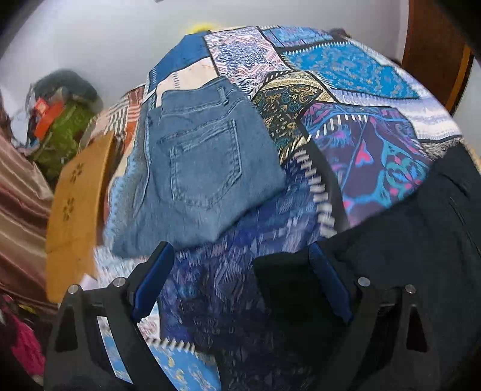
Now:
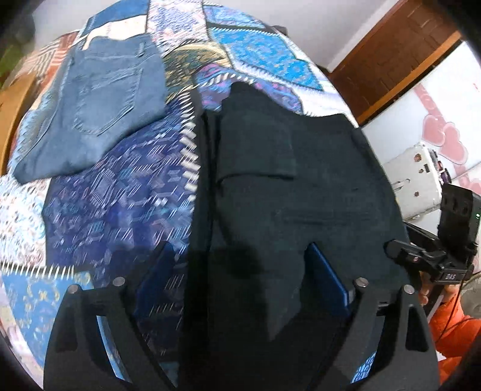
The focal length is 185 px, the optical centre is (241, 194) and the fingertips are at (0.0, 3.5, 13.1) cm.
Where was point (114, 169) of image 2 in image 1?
[240, 264]
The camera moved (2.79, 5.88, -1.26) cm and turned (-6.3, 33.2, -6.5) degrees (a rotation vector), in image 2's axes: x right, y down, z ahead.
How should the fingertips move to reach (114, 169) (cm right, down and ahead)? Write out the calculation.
In image 1: (240, 264)
Lens distortion: too large to triangulate
Depth ≈ 13.5 cm
Right of the camera ≈ -11.4 cm
Down from the camera ≈ -2.2 cm
From the fingertips = (right, down, depth) - fingertips = (-11.4, -2.2, 13.5) - (0.0, 3.5, 13.1) = (-11.4, -5.7, 0.4) cm
Between the fingers? no
